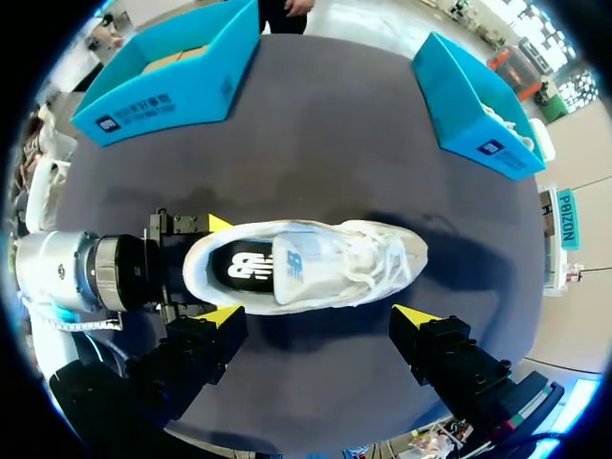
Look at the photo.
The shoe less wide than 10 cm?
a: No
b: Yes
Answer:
b: Yes
